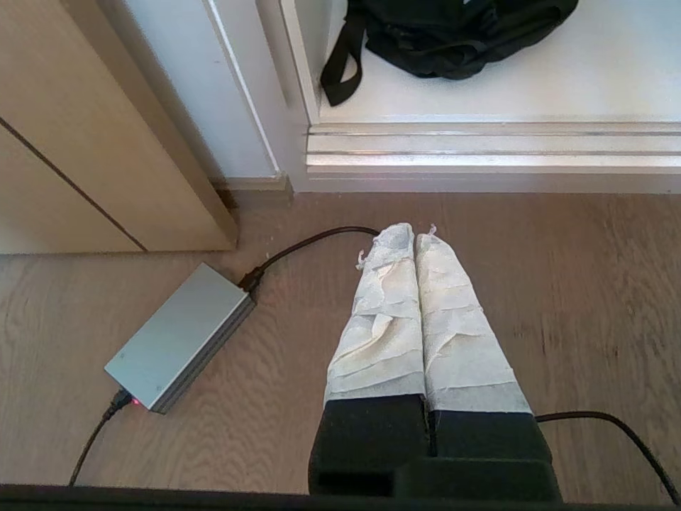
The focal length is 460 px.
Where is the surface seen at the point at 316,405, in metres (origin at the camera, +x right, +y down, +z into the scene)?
(-0.036, 0.230, 0.704)

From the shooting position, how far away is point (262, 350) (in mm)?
750

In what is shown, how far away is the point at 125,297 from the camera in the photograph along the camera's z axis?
32.29 inches

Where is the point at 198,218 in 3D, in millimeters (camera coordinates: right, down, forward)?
(-213, -56, 706)

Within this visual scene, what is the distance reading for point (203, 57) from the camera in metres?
0.578

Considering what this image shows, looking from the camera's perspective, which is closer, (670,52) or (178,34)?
(178,34)

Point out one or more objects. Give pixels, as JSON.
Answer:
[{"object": "thin black cable", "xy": [623, 427]}]

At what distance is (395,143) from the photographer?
2.680 feet

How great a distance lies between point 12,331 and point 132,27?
1.902ft

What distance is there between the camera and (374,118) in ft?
2.762

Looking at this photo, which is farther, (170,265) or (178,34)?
(170,265)

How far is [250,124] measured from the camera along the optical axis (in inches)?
27.05

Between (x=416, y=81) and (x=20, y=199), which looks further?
(x=416, y=81)

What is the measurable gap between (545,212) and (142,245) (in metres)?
0.703

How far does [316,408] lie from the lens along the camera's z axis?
701 mm

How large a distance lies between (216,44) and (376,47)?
1.335 ft

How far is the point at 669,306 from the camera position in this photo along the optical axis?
709mm

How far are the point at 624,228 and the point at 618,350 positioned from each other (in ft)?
0.733
